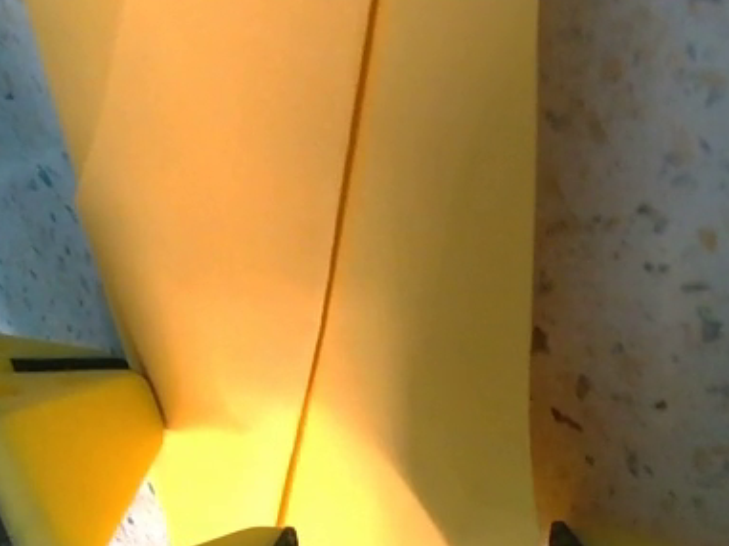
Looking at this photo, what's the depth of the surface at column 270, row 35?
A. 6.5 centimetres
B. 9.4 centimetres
B. 9.4 centimetres
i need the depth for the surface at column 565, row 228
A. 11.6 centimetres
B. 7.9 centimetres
B. 7.9 centimetres
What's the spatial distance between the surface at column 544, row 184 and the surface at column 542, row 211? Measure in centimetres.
0.3 centimetres
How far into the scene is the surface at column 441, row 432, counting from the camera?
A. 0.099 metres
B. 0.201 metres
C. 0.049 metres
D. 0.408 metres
A. 0.099 metres
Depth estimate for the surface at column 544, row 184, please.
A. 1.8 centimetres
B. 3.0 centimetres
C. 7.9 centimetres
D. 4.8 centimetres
C. 7.9 centimetres
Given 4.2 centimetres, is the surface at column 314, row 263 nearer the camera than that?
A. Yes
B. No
B. No
